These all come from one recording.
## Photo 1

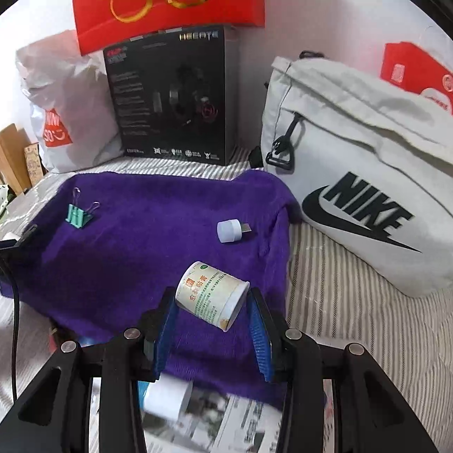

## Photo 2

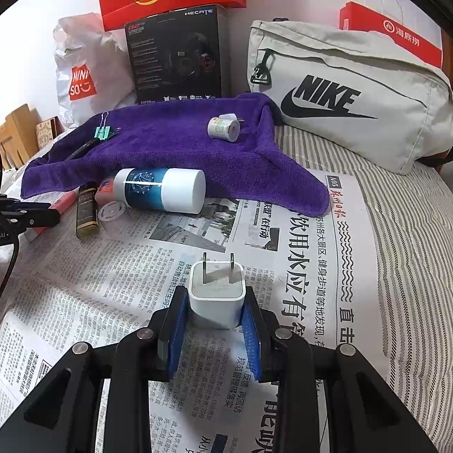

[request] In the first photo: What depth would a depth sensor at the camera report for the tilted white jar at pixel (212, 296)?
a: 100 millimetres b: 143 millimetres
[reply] a
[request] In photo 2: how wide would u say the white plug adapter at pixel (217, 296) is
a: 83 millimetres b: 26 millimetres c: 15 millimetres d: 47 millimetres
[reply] b
